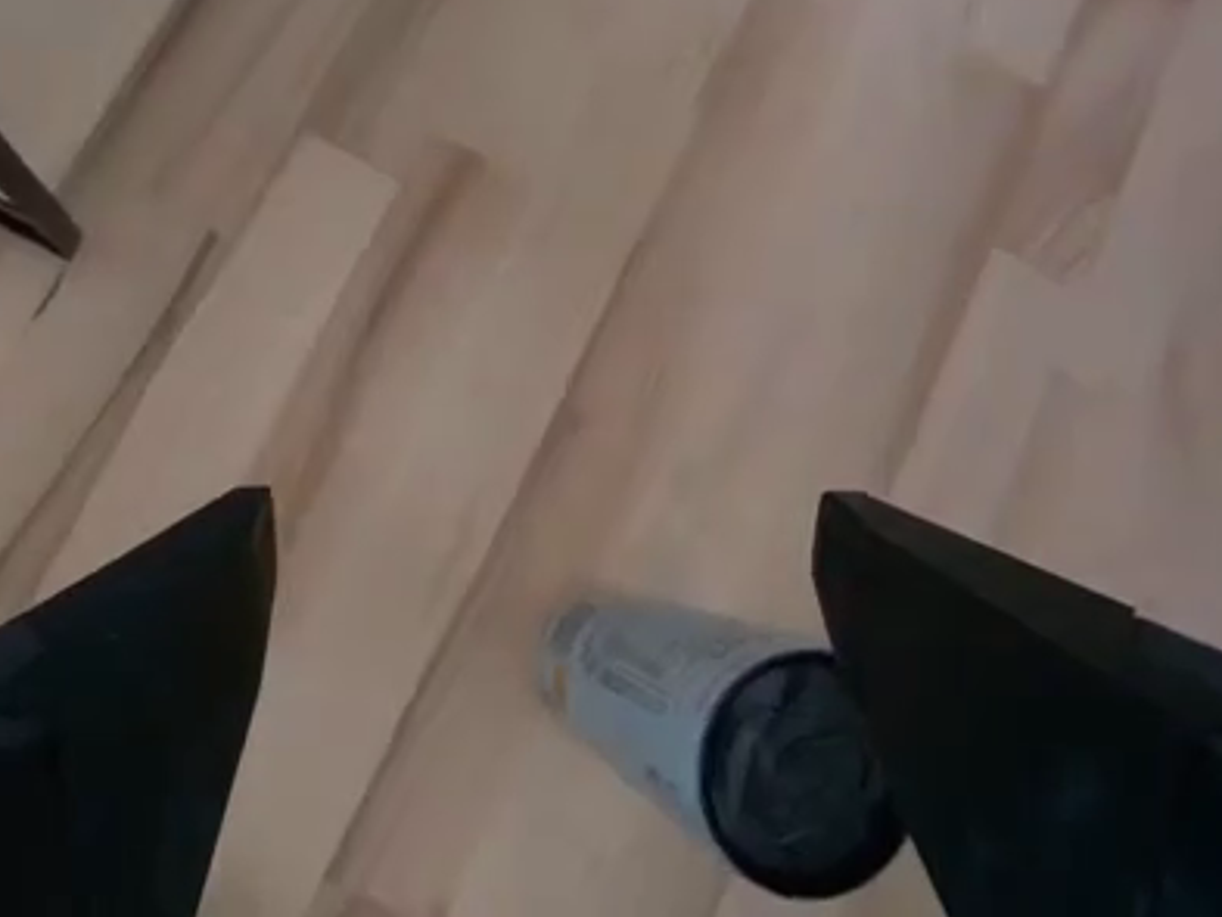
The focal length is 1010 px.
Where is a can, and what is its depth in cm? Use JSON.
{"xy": [701, 697], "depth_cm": 23.3}
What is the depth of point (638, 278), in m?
0.401
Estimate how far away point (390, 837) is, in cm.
35.8
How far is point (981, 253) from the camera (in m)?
0.430
